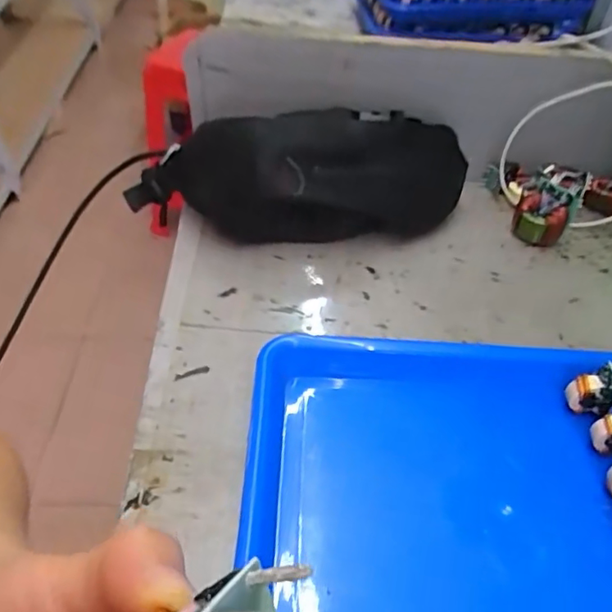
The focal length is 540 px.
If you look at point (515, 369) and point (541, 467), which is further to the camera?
point (515, 369)

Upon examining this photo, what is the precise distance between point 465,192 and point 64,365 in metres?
1.205

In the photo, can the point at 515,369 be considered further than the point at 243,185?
No

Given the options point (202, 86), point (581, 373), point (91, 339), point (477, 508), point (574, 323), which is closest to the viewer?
point (477, 508)

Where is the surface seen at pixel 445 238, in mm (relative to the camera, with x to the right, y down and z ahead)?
(135, -59, 542)

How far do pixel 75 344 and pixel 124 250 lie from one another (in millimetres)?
560

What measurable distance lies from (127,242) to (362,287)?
1.624 metres

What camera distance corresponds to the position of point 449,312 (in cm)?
47.1

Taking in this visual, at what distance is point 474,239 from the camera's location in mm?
547

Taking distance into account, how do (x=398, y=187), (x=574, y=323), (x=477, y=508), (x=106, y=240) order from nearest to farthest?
(x=477, y=508)
(x=574, y=323)
(x=398, y=187)
(x=106, y=240)

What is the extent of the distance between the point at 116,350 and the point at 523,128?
1.207 m

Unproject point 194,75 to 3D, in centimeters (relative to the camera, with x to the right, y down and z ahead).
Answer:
(-10.7, -21.4, 59.1)

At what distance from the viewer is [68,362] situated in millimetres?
1458

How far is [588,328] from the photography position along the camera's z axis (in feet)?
1.522

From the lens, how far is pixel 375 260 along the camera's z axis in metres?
0.518

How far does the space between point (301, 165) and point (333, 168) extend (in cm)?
2.9

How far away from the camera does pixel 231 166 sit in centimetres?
53.3

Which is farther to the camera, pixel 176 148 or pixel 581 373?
pixel 176 148

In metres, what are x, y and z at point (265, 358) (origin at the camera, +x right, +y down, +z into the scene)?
(-0.029, 0.040, 0.386)

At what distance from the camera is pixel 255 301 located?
1.558 ft

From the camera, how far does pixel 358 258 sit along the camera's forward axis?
20.40 inches

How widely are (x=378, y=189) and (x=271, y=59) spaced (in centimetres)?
15.9

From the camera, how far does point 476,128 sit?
58.9 centimetres
